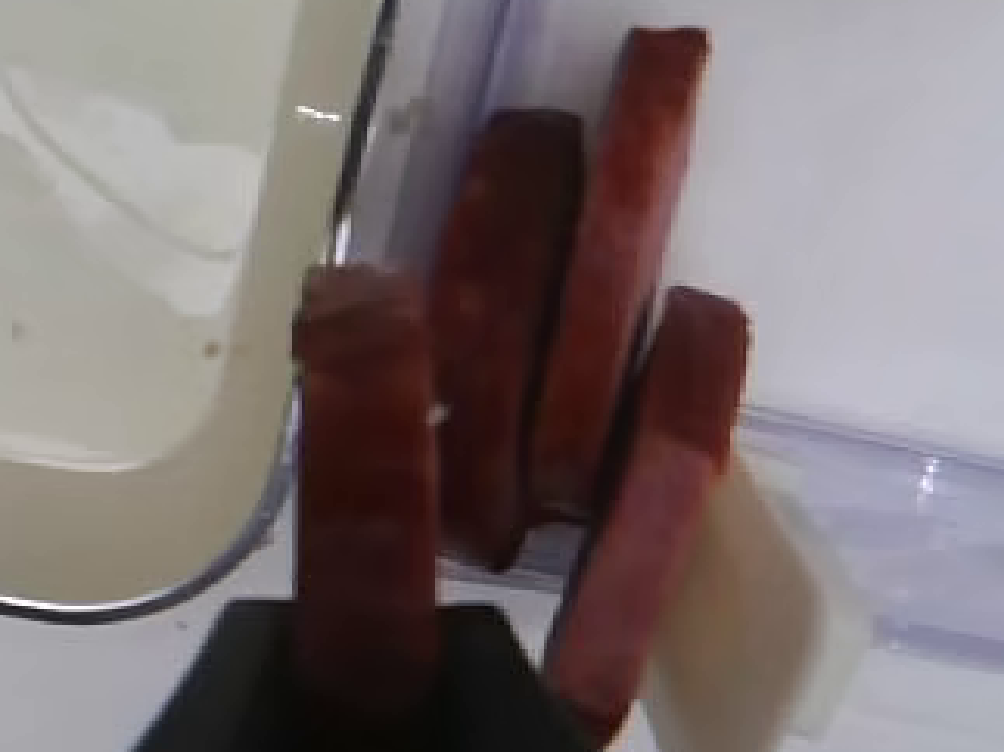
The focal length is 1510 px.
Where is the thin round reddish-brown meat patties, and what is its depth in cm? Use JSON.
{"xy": [368, 492], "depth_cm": 10.2}
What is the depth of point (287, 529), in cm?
23.6
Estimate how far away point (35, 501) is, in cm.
22.2
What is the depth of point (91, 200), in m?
0.212
